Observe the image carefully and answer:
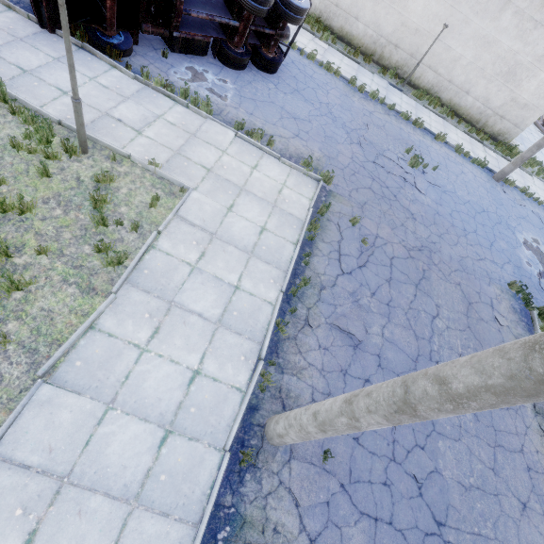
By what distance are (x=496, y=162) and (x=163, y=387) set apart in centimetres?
2121

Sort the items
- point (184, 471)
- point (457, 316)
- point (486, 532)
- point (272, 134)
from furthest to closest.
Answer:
point (272, 134)
point (457, 316)
point (486, 532)
point (184, 471)

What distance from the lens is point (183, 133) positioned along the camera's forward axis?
871 cm

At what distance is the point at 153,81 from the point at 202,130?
202cm

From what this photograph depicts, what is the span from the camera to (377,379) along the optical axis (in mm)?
6921

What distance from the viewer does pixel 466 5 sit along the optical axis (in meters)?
15.2

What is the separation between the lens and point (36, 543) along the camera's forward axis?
3923mm

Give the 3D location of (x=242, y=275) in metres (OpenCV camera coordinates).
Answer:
(-0.66, 0.08, 7.02)

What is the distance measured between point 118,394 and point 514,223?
17.3m

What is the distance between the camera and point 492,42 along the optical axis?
1594cm

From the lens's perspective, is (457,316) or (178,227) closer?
(178,227)

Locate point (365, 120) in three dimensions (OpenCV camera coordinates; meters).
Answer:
(4.33, -7.01, 13.68)

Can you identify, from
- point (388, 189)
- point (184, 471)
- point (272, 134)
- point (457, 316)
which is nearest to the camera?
point (184, 471)

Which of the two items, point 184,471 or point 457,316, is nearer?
point 184,471

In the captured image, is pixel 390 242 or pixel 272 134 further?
pixel 272 134

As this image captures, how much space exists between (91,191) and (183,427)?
5229 mm

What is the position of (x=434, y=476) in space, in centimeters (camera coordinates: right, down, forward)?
(340, 426, 623)

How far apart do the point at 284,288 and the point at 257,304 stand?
2.44ft

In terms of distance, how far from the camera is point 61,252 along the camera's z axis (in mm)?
5825

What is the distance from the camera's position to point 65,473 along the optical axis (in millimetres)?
4315

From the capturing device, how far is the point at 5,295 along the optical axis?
4.99 meters

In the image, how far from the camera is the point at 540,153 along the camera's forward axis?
881 inches

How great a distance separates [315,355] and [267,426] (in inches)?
73.4
